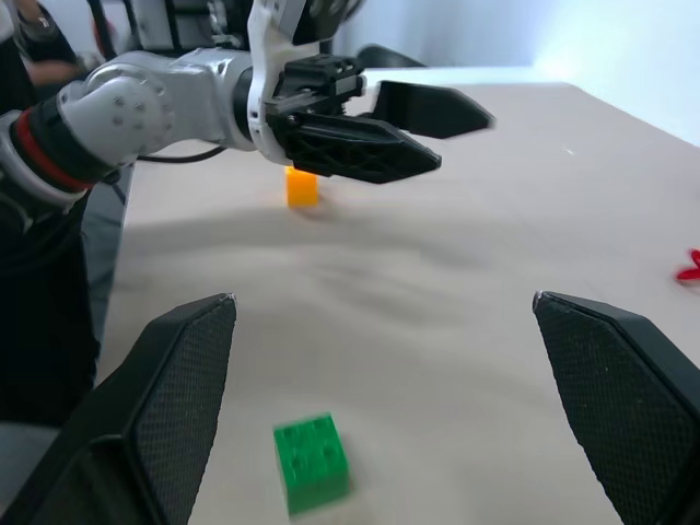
Give the depth of the yellow-orange cube at pixel [303, 186] relative to the camera. (in m) Number only.
0.422
Tell me the distance from the camera to the surface at [450, 306]. (in m) Number only.
0.329
Tell me the distance from the viewpoint to the surface at [400, 154]. (in m) Number only.
0.215
The surface at [636, 119] is how far from the camera (m)? Number only.
0.722
Could you work out the distance between the yellow-orange cube at pixel [303, 186] and the surface at [592, 358] (m)? Number only.
0.365
Camera distance of the surface at [592, 358] (m)? Number only.
0.079
The surface at [428, 348] to the surface at [400, 154], how far (m)? Number only.
0.142
Estimate the distance from the camera to the surface at [428, 348]. (in m) Number only.
0.296
